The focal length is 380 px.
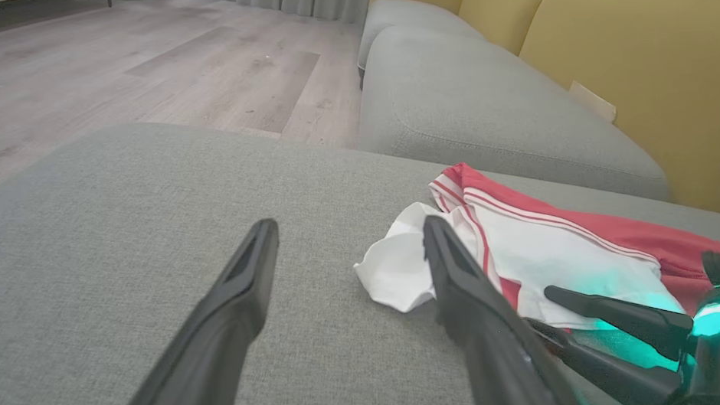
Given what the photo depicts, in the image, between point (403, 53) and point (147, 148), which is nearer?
point (147, 148)

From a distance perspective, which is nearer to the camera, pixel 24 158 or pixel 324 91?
pixel 24 158

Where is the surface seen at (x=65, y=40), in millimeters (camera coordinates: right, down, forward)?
(-1416, -783, 1700)

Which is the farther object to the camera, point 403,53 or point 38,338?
point 403,53

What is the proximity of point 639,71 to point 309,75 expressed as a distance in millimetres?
1414

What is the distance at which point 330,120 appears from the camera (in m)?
1.454

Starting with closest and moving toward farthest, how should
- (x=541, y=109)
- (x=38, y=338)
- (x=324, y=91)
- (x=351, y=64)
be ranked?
(x=38, y=338), (x=541, y=109), (x=324, y=91), (x=351, y=64)

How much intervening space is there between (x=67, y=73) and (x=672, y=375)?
1.862m

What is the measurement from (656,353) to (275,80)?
175.1cm

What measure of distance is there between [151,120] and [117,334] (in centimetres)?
118.3

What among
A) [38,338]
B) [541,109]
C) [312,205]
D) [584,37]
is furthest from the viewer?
[584,37]

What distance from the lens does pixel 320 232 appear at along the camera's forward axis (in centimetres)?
29.6

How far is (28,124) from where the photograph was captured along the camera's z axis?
103.9 centimetres

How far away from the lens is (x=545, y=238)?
0.970ft

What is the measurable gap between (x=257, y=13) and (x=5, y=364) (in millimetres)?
3403

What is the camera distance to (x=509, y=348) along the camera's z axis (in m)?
0.065

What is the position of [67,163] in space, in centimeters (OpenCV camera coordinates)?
(-28.1, -3.8, 34.4)

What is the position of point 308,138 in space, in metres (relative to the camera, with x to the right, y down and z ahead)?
(-0.178, -0.223, 1.287)

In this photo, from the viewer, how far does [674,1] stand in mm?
830

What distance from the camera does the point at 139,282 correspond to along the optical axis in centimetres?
23.1

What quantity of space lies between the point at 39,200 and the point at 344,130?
1162 mm

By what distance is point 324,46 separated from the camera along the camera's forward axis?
8.132 feet

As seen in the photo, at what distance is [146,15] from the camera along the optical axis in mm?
2354
